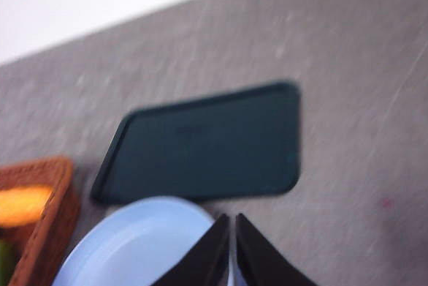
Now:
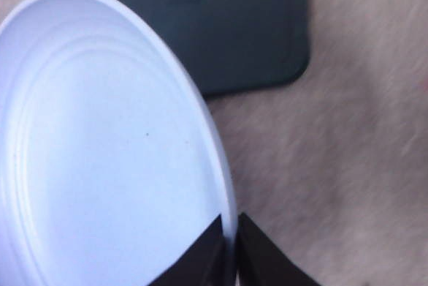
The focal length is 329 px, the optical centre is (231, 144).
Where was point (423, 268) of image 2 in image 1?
out of view
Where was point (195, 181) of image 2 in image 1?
hidden
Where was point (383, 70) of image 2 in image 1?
[351, 191]
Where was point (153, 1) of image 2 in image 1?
[182, 125]
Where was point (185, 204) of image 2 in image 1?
hidden
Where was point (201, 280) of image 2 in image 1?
on the gripper
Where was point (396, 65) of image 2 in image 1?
[360, 188]
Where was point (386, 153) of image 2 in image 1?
[354, 253]
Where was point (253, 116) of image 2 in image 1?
[252, 217]
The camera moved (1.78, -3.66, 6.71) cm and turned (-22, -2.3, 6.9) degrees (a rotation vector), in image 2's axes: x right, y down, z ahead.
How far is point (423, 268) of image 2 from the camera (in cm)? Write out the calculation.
In image 1: out of view, so can't triangulate
Estimated depth: about 18.3 cm
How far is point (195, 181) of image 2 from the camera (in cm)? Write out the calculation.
In image 1: hidden, so can't triangulate
Estimated depth: about 13.7 cm
